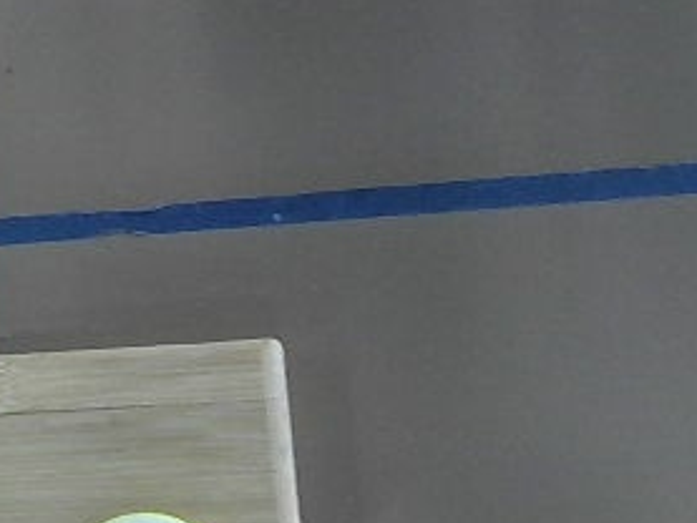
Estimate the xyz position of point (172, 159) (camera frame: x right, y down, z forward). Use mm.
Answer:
(-60, -35, 396)

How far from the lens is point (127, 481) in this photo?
38.3 centimetres

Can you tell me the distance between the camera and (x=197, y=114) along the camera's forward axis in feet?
1.29

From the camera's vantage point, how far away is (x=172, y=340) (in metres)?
0.40

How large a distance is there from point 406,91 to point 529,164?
0.05 meters

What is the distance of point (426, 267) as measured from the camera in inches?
15.32

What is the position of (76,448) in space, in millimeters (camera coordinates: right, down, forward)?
(-90, 63, 384)

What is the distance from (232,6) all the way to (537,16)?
0.329 feet

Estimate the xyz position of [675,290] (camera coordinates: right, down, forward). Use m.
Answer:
(0.101, 0.008, 0.383)

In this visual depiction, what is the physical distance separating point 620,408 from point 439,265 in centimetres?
7.1

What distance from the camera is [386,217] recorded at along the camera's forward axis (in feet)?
1.28

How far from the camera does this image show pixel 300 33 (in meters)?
0.39

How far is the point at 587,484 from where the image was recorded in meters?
0.39

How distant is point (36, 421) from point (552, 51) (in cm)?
20.9

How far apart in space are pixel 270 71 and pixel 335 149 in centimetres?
3.5

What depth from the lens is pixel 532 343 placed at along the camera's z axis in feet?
1.27

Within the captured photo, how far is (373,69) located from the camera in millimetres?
389

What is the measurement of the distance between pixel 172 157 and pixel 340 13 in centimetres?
7.5
